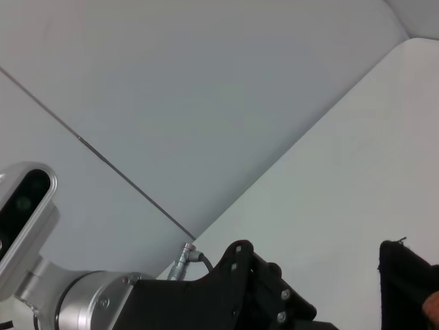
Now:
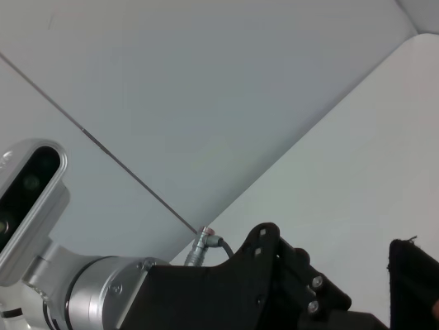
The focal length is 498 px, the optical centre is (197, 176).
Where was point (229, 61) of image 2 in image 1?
[222, 68]
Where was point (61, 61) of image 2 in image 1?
[56, 70]
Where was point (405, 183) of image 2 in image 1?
[395, 187]
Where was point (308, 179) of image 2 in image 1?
[301, 183]
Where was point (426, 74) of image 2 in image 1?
[416, 78]
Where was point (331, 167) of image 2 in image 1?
[323, 171]
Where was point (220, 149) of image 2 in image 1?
[215, 154]
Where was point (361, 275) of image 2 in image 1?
[351, 278]
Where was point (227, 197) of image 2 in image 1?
[223, 201]
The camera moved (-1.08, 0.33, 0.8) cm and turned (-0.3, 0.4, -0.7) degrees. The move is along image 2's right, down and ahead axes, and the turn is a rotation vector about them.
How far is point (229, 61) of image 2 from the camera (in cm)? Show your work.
Same point in image 1: (222, 68)
Lens distortion: small
Without the rotation = (222, 68) rotated by (0.3, -0.4, 0.7) degrees = (220, 66)
Disparity in x = 220 - 229 = -9 px, too small to triangulate
Depth: about 62.5 cm
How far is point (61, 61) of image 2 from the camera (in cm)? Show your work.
Same point in image 1: (56, 70)
Lens distortion: small
Without the rotation = (56, 70) rotated by (0.3, -0.4, 0.7) degrees = (53, 65)
Disparity in x = 53 - 61 = -8 px, too small to triangulate
Depth: about 57.1 cm
